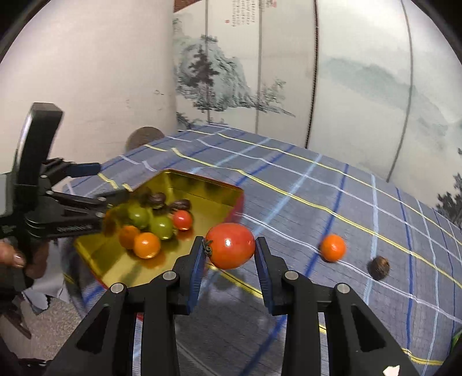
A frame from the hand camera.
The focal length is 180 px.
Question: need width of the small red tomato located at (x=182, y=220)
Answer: 32 mm.

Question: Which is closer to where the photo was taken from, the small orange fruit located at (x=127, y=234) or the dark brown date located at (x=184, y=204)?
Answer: The small orange fruit.

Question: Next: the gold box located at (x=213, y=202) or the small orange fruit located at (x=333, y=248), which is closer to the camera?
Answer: The small orange fruit.

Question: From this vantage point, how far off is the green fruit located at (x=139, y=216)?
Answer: 258 mm.

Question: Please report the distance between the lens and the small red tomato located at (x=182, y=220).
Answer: 264 mm.

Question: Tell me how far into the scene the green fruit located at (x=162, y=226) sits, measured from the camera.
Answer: 242 mm.

